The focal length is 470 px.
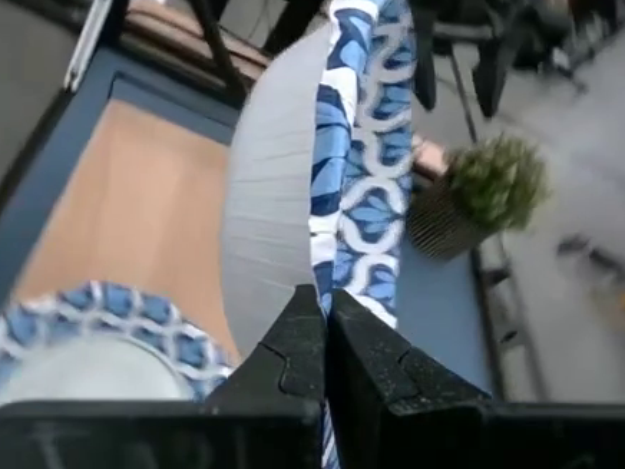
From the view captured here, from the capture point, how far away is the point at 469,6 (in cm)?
39.1

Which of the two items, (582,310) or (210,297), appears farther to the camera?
(582,310)

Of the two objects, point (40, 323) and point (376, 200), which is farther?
point (40, 323)

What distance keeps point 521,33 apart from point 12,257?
52.5 cm

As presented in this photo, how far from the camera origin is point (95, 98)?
618 mm

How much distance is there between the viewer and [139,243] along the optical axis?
38.9cm

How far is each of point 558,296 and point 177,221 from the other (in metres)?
2.772

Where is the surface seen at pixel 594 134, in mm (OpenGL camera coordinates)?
(2412, 865, -4107)

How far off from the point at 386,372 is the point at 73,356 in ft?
0.964

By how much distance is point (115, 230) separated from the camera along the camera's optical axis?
38.2cm

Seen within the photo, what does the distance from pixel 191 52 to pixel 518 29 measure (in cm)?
52.3

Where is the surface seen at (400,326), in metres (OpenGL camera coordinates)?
(0.134, -0.141, -0.723)

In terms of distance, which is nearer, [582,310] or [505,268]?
[505,268]

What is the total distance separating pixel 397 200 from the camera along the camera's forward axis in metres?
0.227

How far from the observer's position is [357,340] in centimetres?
7.6

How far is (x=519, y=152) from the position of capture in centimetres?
71.2

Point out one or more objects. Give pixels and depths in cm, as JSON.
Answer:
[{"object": "shelf bowl", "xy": [89, 354], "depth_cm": 30.5}]

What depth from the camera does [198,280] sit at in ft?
1.324
